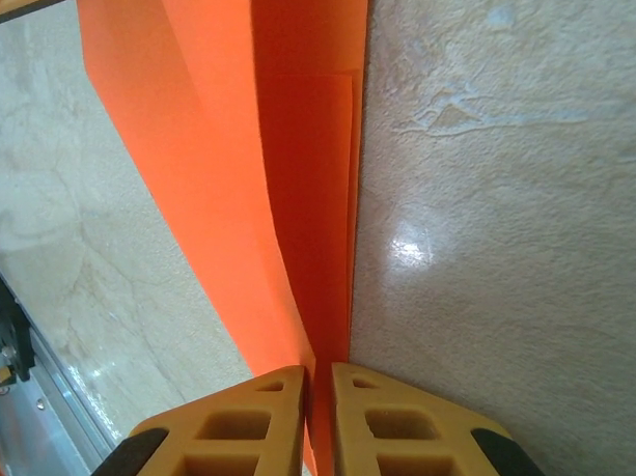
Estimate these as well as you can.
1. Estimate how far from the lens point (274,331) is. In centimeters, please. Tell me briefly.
Point (274,331) lies at roughly 10.5 centimetres from the camera.
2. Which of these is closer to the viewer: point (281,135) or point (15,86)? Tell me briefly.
From the camera's viewpoint, the closer of point (281,135) and point (15,86) is point (281,135).
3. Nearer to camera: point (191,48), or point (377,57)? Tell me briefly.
Point (191,48) and point (377,57) differ in depth, and the closer of them is point (377,57).
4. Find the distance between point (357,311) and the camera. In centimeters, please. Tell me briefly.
Seen from the camera, point (357,311) lies at a depth of 8.5 centimetres.
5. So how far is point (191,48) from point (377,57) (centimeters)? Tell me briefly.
The real-world distance between point (191,48) and point (377,57) is approximately 5.0 centimetres.
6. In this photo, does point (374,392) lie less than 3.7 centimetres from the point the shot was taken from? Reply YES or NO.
NO
